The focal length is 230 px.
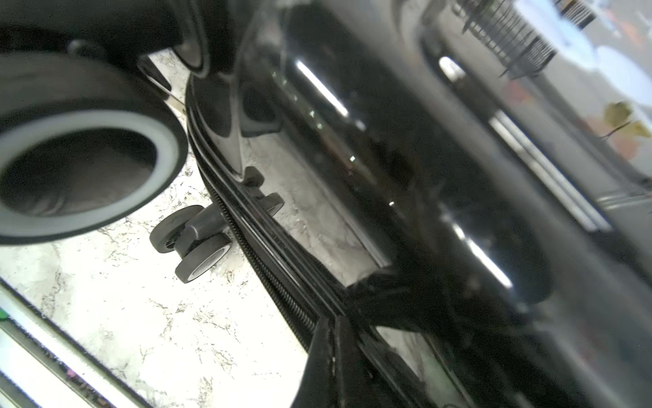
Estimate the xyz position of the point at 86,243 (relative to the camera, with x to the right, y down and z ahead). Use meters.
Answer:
(-0.256, 0.040, 0.242)

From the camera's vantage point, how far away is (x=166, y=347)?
0.232 meters

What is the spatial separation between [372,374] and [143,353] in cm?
25.5

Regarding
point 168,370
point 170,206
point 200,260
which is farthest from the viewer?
point 170,206

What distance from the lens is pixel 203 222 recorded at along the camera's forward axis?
20.8cm

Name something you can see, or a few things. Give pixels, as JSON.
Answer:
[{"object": "black zipper track", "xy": [269, 276]}]

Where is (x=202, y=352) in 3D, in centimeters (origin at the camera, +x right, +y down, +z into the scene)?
(-12.8, 14.5, 23.7)

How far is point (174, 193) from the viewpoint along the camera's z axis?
0.898ft

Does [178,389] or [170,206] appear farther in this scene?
[170,206]

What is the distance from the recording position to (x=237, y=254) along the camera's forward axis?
0.270 meters

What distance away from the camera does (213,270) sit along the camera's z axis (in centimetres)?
26.0

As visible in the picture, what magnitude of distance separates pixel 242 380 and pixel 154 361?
0.287ft

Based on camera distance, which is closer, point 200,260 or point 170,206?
point 200,260

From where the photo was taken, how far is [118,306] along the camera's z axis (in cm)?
23.3

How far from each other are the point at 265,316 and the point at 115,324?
146 mm

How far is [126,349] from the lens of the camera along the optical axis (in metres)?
0.225

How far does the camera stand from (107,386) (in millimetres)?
214

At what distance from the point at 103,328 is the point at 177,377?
0.285 ft
